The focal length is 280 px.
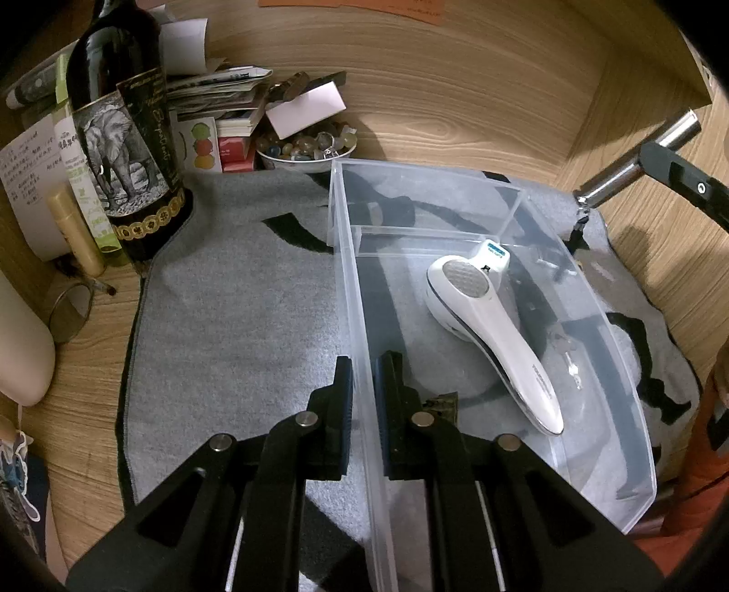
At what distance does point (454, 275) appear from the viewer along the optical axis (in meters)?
0.174

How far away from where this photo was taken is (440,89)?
0.921ft

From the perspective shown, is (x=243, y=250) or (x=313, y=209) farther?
(x=313, y=209)

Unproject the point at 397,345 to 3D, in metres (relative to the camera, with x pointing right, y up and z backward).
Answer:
(0.021, -0.032, -0.179)

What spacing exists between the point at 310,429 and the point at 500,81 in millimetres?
438

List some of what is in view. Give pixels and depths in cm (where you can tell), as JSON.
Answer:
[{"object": "cream tube", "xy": [75, 232]}, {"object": "dark wine bottle", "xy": [122, 136]}, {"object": "clear plastic bin", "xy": [628, 388]}, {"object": "grey towel", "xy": [227, 318], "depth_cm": 17.0}]

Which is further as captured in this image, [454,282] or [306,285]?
[306,285]

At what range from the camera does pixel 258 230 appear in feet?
0.711

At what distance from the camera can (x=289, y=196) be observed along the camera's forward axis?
237 mm

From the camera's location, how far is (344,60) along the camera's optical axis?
9.24 inches

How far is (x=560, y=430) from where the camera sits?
13.9 cm

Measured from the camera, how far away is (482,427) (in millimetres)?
152

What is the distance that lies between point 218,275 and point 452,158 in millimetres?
355

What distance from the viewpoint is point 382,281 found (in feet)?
0.687

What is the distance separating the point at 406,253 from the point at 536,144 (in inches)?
14.16

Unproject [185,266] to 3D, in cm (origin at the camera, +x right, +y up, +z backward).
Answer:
(-13.5, 2.2, -18.0)

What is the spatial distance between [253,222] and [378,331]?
0.458 ft

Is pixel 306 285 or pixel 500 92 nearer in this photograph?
pixel 306 285
